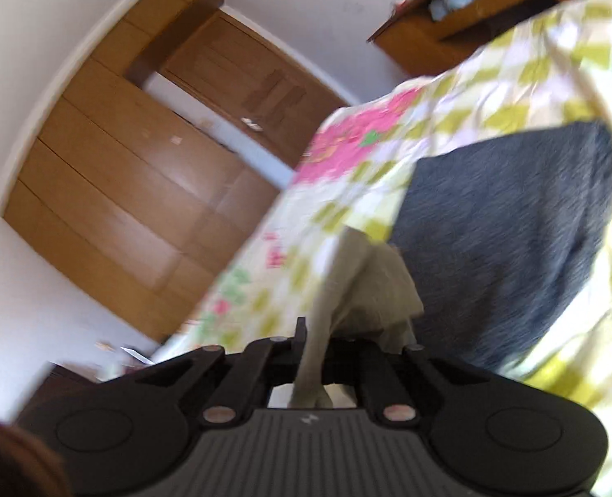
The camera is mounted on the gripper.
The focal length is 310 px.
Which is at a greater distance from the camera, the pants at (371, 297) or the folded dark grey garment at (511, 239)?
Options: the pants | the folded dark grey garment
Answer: the folded dark grey garment
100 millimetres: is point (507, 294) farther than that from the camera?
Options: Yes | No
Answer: Yes
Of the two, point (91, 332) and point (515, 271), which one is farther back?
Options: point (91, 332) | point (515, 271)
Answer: point (91, 332)
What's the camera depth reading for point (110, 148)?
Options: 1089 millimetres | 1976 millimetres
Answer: 1976 millimetres
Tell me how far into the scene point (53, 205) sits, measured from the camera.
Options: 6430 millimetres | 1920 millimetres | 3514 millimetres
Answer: 1920 millimetres
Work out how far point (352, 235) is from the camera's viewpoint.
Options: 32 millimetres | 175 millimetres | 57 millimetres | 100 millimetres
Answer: 100 millimetres
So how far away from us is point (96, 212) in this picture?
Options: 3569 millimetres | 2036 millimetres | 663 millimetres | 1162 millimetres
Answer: 2036 millimetres
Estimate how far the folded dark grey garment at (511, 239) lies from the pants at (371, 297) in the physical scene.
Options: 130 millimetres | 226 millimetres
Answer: 130 millimetres
